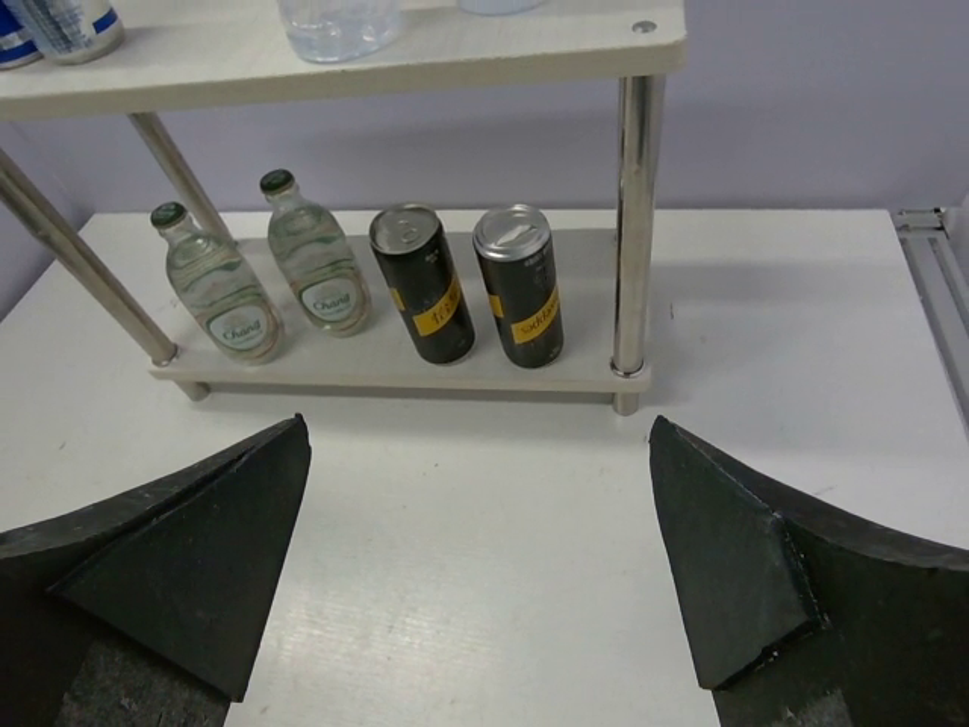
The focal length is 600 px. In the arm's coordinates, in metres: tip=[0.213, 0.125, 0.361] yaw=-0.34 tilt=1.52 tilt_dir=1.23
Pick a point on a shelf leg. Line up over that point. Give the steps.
Shelf leg: at (641, 94)
Going straight down, the gripper lands at: (564, 680)
Offset right in the picture ≈ 0.075 m
Offset up in the picture ≈ 0.225 m
Picture right, in the arm's axes = (cos(yaw), sin(yaw)) = (cos(-0.34), sin(-0.34)) = (0.943, -0.333)
Picture up, in the arm's axes = (-sin(yaw), cos(yaw)) = (0.333, 0.943)
Move = offset right · picture right + offset up · picture up = 0.075 · (0.943, -0.333) + 0.225 · (0.333, 0.943) = (0.146, 0.187) m
Target = tip + move = (0.213, 0.125) + (0.146, 0.187) = (0.359, 0.312) m
Length of the move = √(0.146² + 0.187²) = 0.237 m
Lined up before the move (within 0.02 m)? 0.237 ≥ 0.02, so no
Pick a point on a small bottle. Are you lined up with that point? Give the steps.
Small bottle: at (308, 241)
Going straight down, the gripper lands at: (564, 680)
Offset right in the picture ≈ -0.184 m
Offset up in the picture ≈ 0.306 m
Picture right, in the arm's axes = (cos(yaw), sin(yaw)) = (cos(-0.34), sin(-0.34)) = (0.943, -0.333)
Picture up, in the arm's axes = (-sin(yaw), cos(yaw)) = (0.333, 0.943)
Move = offset right · picture right + offset up · picture up = -0.184 · (0.943, -0.333) + 0.306 · (0.333, 0.943) = (-0.072, 0.350) m
Target = tip + move = (0.213, 0.125) + (-0.072, 0.350) = (0.141, 0.475) m
Length of the move = √((-0.072)² + 0.350²) = 0.357 m
Lined up (within 0.02 m)? 0.357 ≥ 0.02, so no
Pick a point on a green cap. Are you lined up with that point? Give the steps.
Green cap: at (277, 180)
Going straight down, the gripper lands at: (564, 680)
Offset right in the picture ≈ -0.191 m
Offset up in the picture ≈ 0.321 m
Picture right, in the arm's axes = (cos(yaw), sin(yaw)) = (cos(-0.34), sin(-0.34)) = (0.943, -0.333)
Picture up, in the arm's axes = (-sin(yaw), cos(yaw)) = (0.333, 0.943)
Move = offset right · picture right + offset up · picture up = -0.191 · (0.943, -0.333) + 0.321 · (0.333, 0.943) = (-0.073, 0.366) m
Target = tip + move = (0.213, 0.125) + (-0.073, 0.366) = (0.140, 0.491) m
Length of the move = √((-0.073)² + 0.366²) = 0.373 m
Lined up (within 0.02 m)? 0.373 ≥ 0.02, so no
